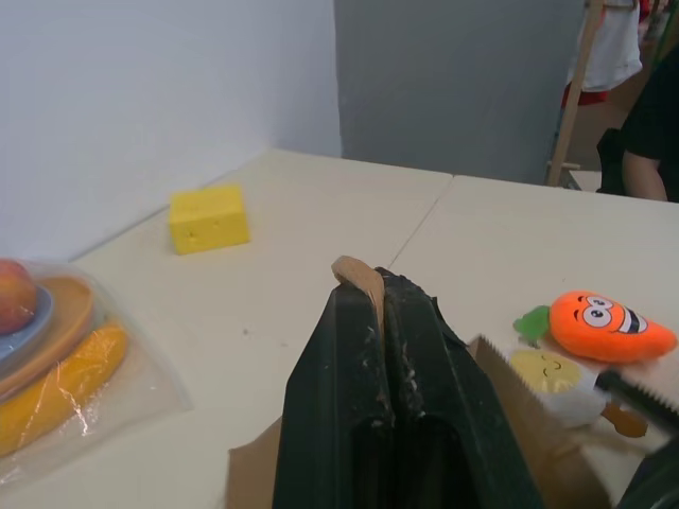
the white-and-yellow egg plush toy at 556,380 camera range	0.30 meters
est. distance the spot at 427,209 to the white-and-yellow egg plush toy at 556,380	0.34 meters
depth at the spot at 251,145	0.79 meters
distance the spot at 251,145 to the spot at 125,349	0.49 meters
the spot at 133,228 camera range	0.60 meters
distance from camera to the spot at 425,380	0.06 meters
